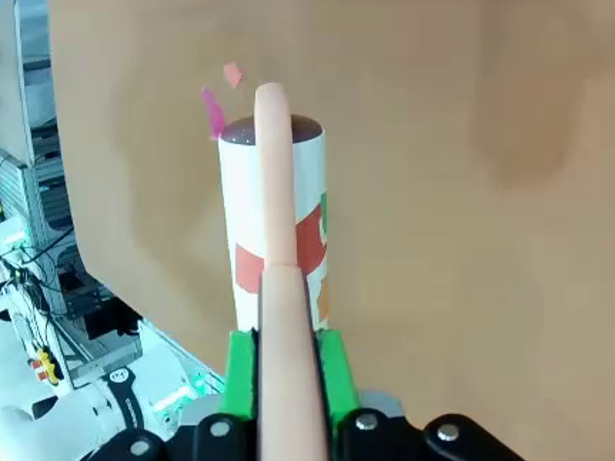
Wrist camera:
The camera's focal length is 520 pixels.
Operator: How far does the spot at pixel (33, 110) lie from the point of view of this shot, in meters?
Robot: Somewhere near 1.641 meters.
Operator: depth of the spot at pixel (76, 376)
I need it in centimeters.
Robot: Its depth is about 196.3 centimeters.
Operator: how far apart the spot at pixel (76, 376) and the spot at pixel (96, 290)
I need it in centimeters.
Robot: About 38.6 centimeters, straight-line.
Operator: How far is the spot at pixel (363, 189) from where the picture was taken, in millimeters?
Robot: About 397 millimeters.
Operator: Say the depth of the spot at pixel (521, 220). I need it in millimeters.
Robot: The depth is 305 millimeters.
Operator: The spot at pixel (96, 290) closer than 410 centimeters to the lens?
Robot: Yep
